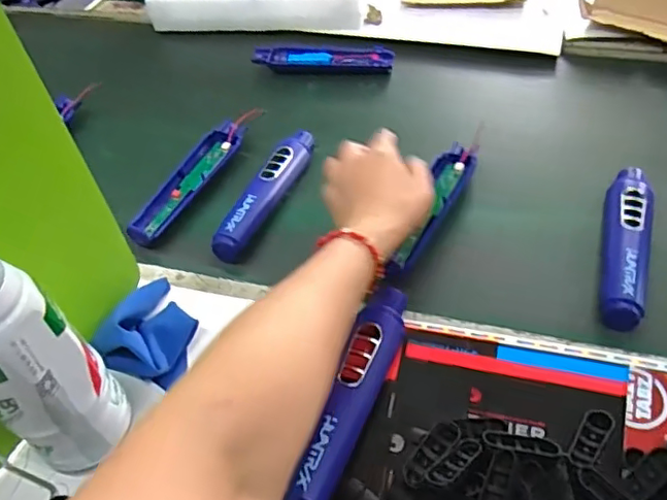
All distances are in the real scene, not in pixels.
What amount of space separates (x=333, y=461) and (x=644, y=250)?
1.004 feet

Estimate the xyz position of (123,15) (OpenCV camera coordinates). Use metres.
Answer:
(-0.301, -0.335, 0.837)

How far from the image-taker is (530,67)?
2.333 feet

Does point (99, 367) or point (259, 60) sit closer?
point (99, 367)

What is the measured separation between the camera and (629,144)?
702 mm

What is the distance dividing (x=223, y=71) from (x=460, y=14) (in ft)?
1.077

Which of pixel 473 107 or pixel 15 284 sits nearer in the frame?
pixel 15 284

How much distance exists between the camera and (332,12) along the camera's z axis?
0.744m

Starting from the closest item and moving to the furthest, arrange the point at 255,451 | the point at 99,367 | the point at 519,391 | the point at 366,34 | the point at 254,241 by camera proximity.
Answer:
the point at 255,451
the point at 99,367
the point at 519,391
the point at 254,241
the point at 366,34

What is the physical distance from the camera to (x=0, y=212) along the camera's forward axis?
0.377m

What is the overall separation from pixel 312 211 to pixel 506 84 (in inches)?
11.64

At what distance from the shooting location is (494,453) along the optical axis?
0.376m

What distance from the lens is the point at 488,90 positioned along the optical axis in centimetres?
70.9

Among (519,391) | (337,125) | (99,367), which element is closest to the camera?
(99,367)

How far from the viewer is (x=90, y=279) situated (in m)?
0.448

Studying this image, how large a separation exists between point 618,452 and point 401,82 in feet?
1.518

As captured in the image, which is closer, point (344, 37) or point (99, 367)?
point (99, 367)

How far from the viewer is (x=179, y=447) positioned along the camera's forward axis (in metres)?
0.262

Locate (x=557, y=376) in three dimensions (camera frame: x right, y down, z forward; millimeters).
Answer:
(155, 87, 423)

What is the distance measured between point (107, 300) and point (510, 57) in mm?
539

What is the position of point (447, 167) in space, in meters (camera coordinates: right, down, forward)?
(0.111, -0.080, 0.575)

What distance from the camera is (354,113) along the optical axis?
0.669 meters

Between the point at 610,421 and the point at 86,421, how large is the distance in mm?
330
